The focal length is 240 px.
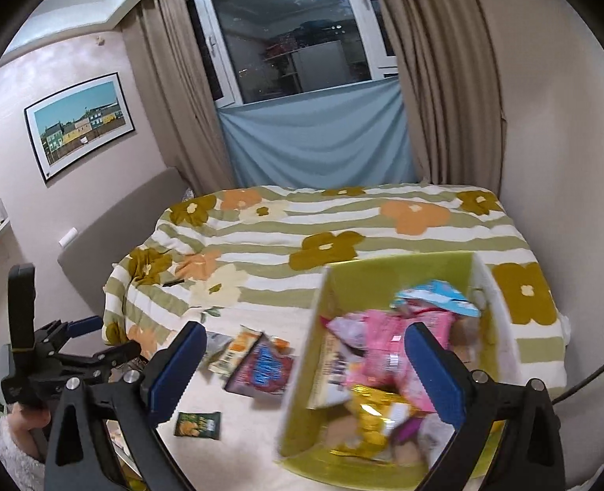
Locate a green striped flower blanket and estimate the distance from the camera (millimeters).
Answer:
[342,232], 956 millimeters

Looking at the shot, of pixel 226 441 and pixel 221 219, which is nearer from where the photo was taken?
pixel 226 441

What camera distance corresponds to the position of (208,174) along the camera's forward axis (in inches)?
61.38

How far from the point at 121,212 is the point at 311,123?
1.31 metres

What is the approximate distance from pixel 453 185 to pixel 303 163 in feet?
3.20

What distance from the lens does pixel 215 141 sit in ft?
4.79

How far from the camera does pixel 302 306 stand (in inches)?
28.26

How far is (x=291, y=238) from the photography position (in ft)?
3.40

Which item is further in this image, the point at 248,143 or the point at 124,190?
the point at 248,143

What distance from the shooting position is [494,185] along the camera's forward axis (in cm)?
103.3

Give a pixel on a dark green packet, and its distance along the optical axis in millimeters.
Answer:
[198,424], 304 millimeters

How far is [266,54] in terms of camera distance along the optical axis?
1197 millimetres

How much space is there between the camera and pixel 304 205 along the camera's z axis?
1216 mm

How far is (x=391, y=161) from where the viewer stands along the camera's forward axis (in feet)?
4.59

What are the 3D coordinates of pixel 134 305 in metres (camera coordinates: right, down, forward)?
(-0.755, 0.260, 0.870)

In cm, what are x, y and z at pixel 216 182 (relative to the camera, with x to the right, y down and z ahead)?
(-61.0, -45.4, 160.4)

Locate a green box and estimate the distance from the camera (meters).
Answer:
[401, 263], 0.357 meters

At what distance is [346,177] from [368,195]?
1.448 feet

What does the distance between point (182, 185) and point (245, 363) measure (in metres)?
1.67

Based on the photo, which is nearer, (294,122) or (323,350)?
(323,350)
